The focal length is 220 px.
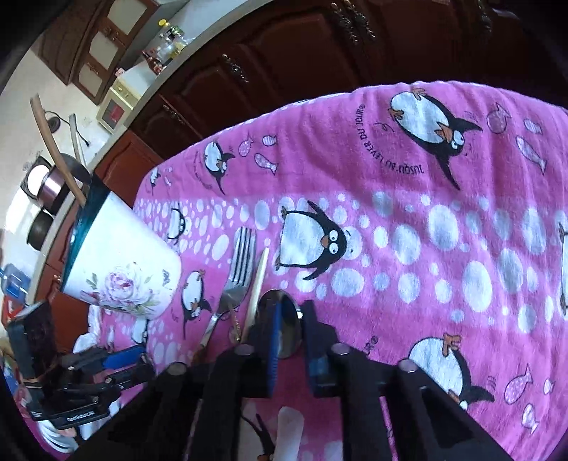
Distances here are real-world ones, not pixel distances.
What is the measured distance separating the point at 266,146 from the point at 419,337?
16.7 centimetres

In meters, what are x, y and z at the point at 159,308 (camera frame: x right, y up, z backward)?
(-0.133, -0.059, -0.196)

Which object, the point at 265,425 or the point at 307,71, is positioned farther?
the point at 307,71

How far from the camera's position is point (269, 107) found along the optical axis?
68.8 centimetres

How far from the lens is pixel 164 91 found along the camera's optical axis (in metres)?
0.638

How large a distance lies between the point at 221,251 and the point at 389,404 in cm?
16.9

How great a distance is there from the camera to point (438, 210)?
97mm

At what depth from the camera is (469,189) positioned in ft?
0.272

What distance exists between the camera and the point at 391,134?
0.102 metres

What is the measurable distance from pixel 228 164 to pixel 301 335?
0.162m

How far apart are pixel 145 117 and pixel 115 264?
1.096 m

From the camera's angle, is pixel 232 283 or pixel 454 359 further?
pixel 232 283

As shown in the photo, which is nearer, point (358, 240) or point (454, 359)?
point (454, 359)

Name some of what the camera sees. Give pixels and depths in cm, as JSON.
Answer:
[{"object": "penguin", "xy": [431, 118], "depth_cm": 8.5}, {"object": "pink cloth", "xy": [408, 248], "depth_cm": 10.6}]

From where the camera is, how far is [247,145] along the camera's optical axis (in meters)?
0.172

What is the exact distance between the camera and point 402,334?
90 millimetres

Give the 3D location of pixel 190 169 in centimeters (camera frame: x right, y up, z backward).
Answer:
(-11.6, 10.0, -23.4)

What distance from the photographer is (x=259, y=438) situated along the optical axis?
94 millimetres
